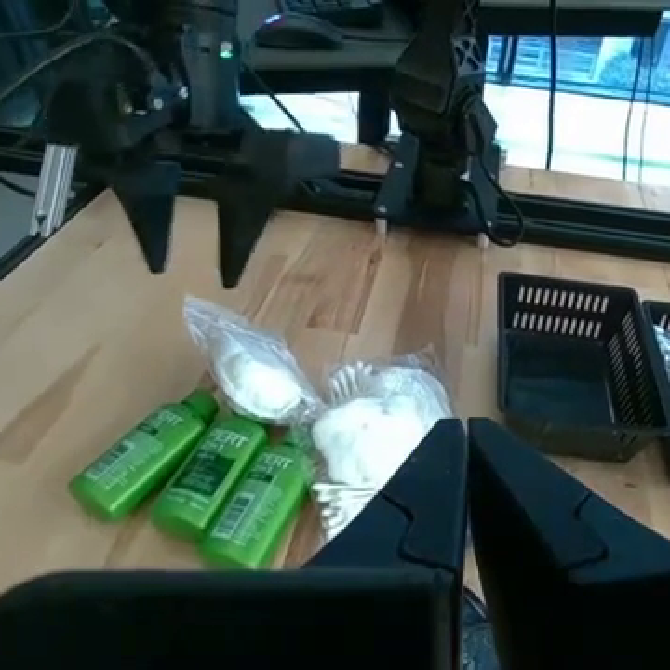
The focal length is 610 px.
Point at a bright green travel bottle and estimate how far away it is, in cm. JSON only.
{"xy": [244, 538], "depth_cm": 32.7}
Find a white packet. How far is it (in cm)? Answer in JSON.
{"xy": [268, 393], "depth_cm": 38.7}
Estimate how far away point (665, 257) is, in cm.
62.3
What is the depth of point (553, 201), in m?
0.672
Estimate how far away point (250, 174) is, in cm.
32.4
